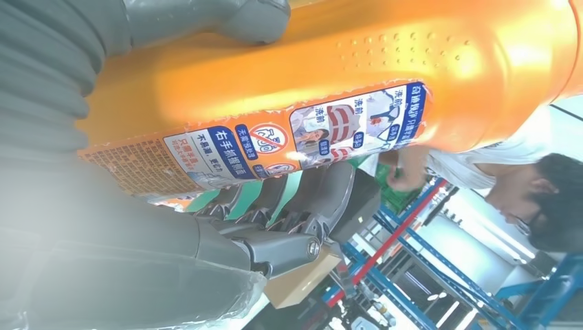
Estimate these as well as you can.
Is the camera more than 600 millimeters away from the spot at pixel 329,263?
Yes
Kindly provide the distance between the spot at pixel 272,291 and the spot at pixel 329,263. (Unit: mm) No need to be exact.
178 millimeters
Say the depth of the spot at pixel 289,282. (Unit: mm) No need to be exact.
798 millimeters
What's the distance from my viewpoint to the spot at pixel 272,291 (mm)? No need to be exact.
798 millimeters
